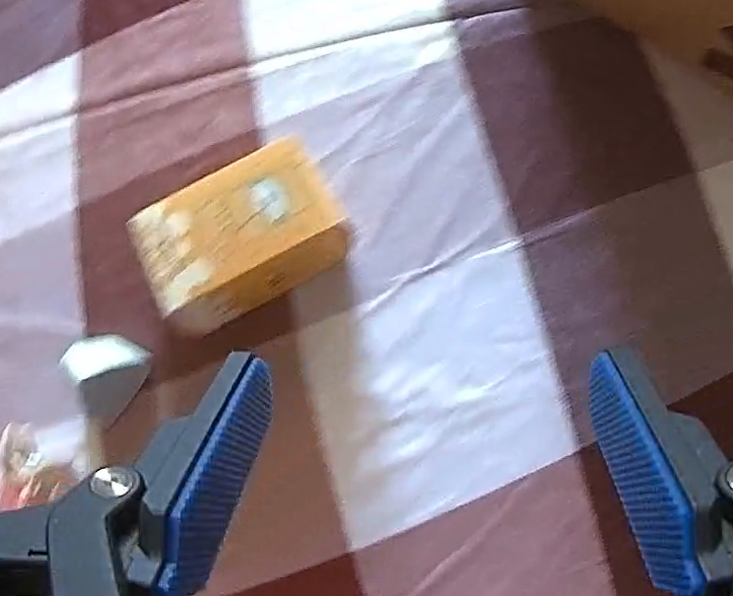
Prompt: distance camera the yellow carton at pixel (239, 232)
Response: I'd estimate 0.234 meters.

Prompt: Quick sanity check: the surface at (606, 480) more than 0.5 meters out from the camera? Return a boolean.
Response: false

Prompt: farther from camera: the checked tablecloth at pixel (407, 95) or the small grey wedge at pixel (106, 375)?
Response: It would be the checked tablecloth.

Prompt: Which object lies further away from the lens, the surface at (564, 552) or the surface at (58, 260)?
Response: Looks like the surface at (58, 260).

Prompt: distance camera the surface at (698, 408)
Response: Approximately 0.252 meters.

Prompt: Estimate how far from the lens the surface at (75, 322) is.
Response: Roughly 0.277 meters.

Prompt: Distance of the surface at (730, 380) from the lens?
Response: Estimated at 0.253 meters.

Prompt: From the camera, how far is the surface at (403, 316)?
Response: The depth is 0.270 meters.

